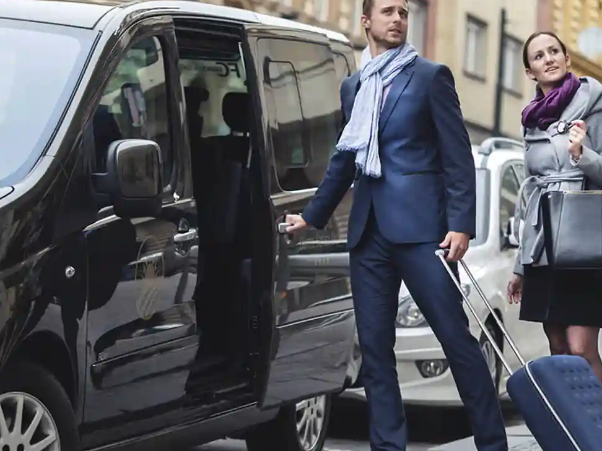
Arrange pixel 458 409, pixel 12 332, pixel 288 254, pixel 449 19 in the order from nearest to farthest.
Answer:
pixel 12 332 → pixel 288 254 → pixel 458 409 → pixel 449 19

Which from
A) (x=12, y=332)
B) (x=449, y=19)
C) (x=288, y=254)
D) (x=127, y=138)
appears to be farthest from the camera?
(x=449, y=19)

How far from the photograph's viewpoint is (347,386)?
27.1 feet

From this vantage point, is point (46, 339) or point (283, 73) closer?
point (46, 339)

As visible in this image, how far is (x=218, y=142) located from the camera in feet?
24.2

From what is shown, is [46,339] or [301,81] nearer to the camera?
[46,339]

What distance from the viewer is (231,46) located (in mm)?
7321

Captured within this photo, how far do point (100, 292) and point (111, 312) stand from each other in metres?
0.10

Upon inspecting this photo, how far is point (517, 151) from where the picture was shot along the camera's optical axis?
1176 centimetres

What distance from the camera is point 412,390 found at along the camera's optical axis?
969 centimetres

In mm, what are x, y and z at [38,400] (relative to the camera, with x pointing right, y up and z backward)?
(-812, -542, -5424)

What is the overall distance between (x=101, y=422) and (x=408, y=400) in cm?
400

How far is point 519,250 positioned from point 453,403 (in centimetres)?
311

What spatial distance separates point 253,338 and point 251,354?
2.6 inches

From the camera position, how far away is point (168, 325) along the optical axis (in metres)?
6.27

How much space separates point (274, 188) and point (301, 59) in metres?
0.83

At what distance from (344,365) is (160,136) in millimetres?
1889

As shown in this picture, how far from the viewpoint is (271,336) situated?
7.10 metres

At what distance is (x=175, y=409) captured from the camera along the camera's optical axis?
6.43 meters

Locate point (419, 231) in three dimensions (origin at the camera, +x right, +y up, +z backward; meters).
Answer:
(0.43, -0.02, -6.30)

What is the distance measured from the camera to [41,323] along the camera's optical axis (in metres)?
5.38

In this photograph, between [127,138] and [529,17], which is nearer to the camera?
[127,138]

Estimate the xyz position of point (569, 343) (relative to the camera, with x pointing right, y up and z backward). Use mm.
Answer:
(1031, -452, -6710)
